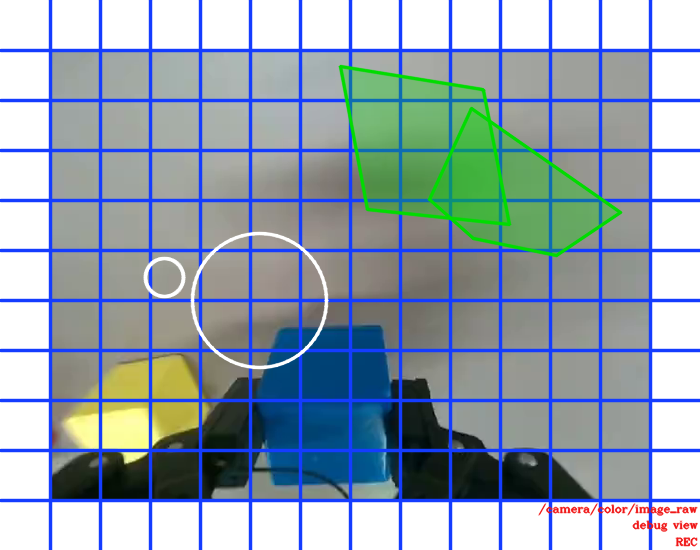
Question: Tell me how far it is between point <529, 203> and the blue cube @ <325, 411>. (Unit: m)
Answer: about 0.152 m

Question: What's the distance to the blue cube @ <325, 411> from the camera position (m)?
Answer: about 0.119 m

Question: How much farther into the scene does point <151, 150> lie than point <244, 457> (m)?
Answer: about 0.078 m

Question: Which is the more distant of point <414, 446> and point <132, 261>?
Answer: point <132, 261>

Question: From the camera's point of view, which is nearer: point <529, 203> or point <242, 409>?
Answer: point <242, 409>

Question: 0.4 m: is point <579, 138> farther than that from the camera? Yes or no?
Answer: no

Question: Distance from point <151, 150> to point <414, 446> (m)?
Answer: about 0.184 m

